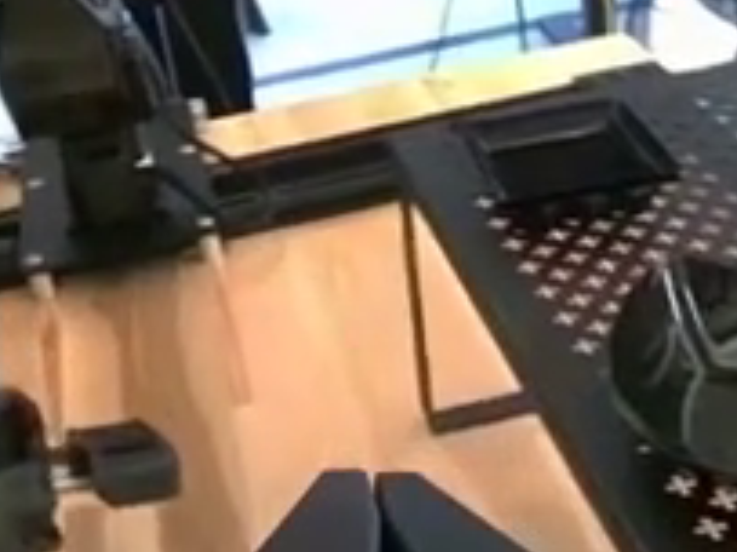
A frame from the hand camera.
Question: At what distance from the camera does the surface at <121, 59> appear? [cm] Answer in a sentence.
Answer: The photo places the surface at <121, 59> at a depth of 67.6 centimeters.

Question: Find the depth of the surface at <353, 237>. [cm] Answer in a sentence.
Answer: In this image, the depth of the surface at <353, 237> is roughly 72.6 centimeters.

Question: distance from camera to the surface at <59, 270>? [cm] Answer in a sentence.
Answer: The distance from the camera to the surface at <59, 270> is 71.6 centimeters.

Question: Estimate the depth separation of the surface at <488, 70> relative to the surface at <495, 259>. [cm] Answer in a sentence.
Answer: Relative to the camera, the surface at <488, 70> is deeper than the surface at <495, 259> by 50.2 centimeters.

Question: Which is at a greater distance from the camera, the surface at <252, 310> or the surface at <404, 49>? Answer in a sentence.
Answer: Given the surface at <252, 310> and the surface at <404, 49>, the farther one from the lens is the surface at <404, 49>.

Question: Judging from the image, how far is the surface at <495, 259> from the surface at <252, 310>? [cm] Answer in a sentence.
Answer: The surface at <252, 310> lies at a distance from the surface at <495, 259> of about 29.0 centimeters.

